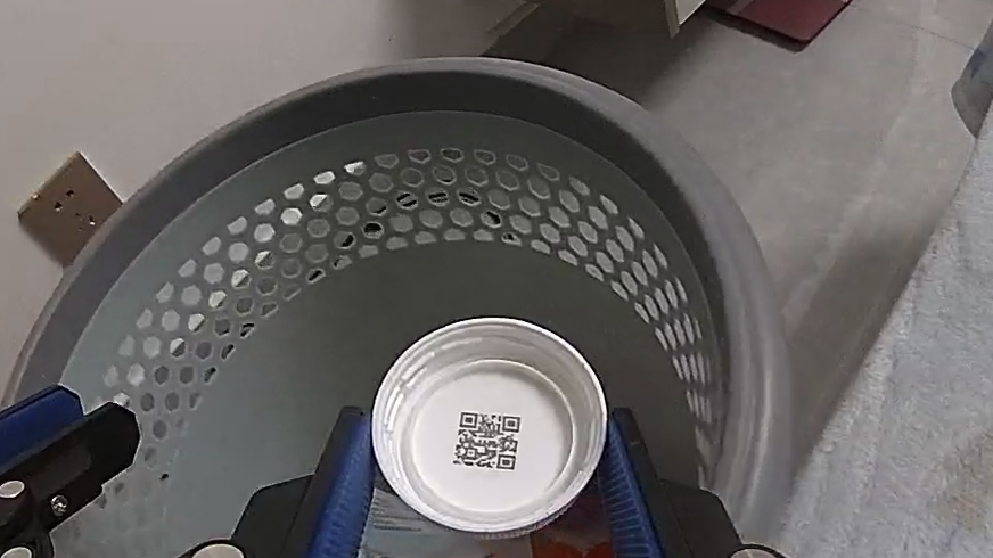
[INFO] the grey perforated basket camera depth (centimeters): 31.1
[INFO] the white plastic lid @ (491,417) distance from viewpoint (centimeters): 12.5
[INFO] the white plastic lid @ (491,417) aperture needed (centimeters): 4.0
